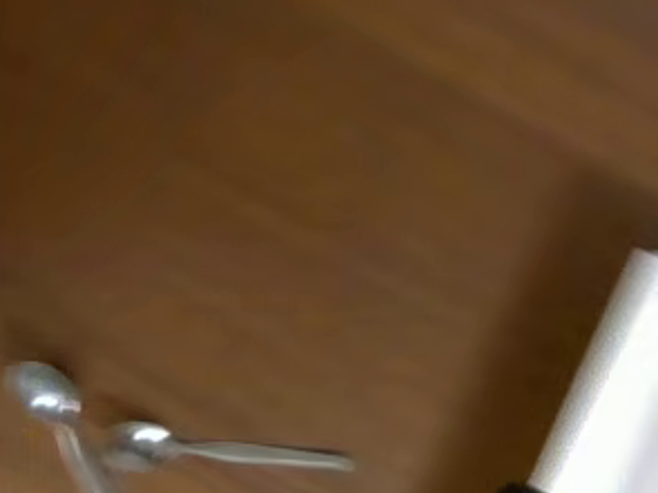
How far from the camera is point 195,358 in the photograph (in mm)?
402

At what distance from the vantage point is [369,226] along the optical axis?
1.396ft

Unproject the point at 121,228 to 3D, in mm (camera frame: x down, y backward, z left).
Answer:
(-10, -401, 118)

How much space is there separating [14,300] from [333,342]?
0.183 metres

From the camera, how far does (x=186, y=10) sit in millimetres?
417

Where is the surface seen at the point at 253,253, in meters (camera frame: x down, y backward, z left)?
(0.004, -0.413, 0.044)

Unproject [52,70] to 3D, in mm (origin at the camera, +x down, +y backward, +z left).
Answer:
(-102, -401, 159)

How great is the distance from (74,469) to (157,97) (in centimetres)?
21.7

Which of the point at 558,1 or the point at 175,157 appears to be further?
the point at 558,1

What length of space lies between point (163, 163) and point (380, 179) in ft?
0.408

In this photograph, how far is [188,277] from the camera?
405 millimetres

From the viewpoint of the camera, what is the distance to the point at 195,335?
1.323 ft

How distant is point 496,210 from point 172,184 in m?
0.186

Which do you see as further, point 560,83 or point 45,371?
point 560,83

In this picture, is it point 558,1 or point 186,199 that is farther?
point 558,1

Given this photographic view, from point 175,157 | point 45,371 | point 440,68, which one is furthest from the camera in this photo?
point 440,68

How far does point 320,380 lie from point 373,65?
184mm

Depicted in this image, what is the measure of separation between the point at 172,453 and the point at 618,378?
0.776 ft

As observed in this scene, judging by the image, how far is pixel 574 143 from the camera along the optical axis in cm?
45.1

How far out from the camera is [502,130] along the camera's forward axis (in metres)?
0.444

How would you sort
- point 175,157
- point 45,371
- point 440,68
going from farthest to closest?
1. point 440,68
2. point 175,157
3. point 45,371

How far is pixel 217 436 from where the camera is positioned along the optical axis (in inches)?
15.79

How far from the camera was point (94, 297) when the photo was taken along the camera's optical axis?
1.296ft
